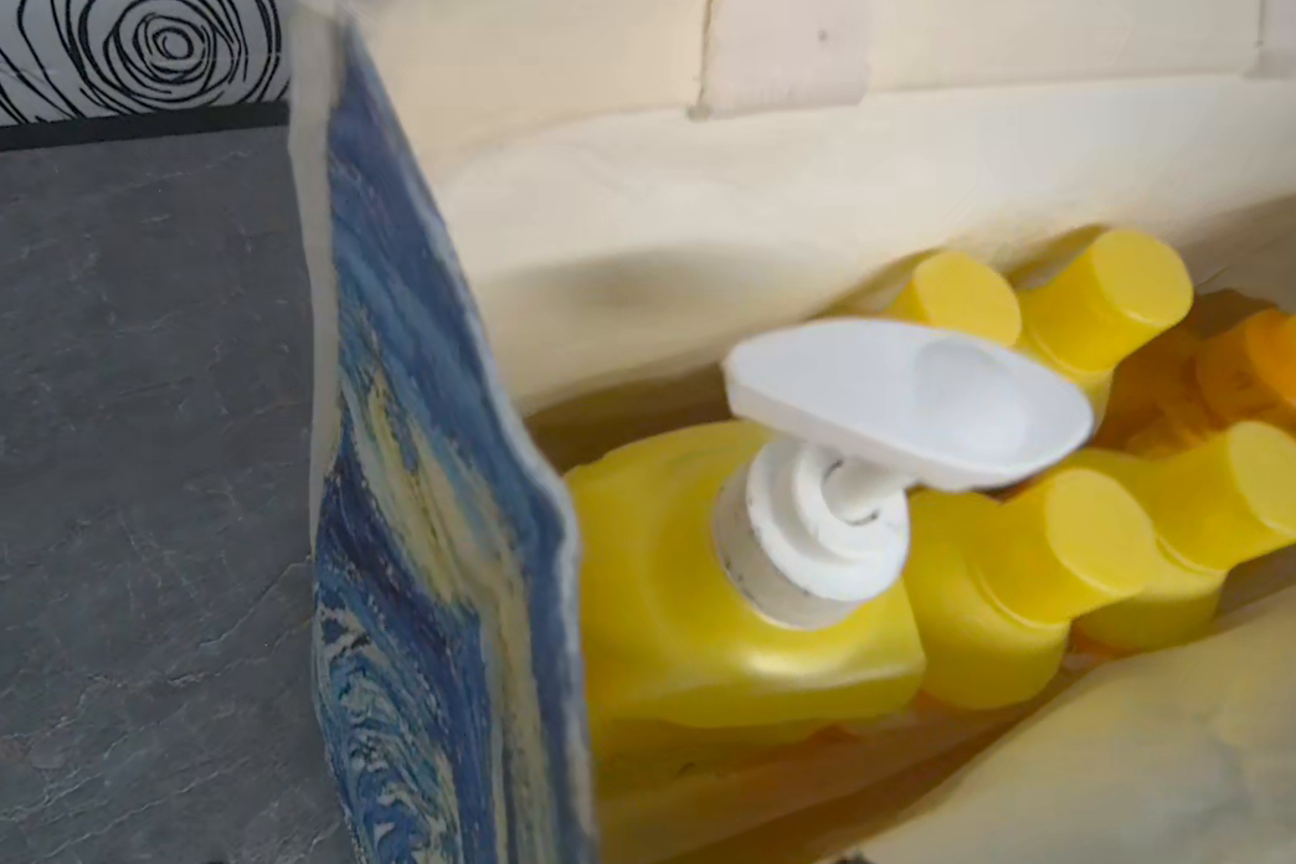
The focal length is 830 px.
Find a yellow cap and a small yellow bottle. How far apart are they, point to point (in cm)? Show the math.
Yellow cap: at (1122, 292), depth: about 20.8 cm
Small yellow bottle: at (1238, 498), depth: about 19.0 cm
Difference across the image: about 4.8 cm
Depth difference = 20.8 - 19.0 = 1.8 cm
Total distance = sqrt(difference across the image^2 + depth difference^2) = sqrt(4.8^2 + 1.8^2) = 5.1 cm
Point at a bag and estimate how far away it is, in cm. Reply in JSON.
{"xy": [725, 188], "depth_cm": 18.2}
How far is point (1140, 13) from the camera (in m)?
0.197
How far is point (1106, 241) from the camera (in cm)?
21.3
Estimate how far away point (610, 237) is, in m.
0.181
